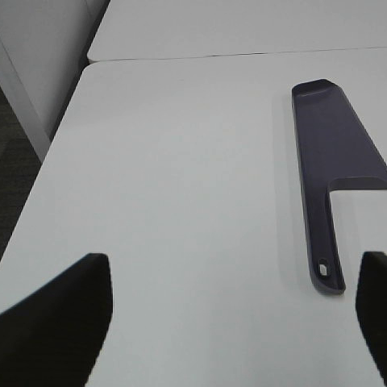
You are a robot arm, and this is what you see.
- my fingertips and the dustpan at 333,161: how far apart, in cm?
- 41.4cm in a straight line.
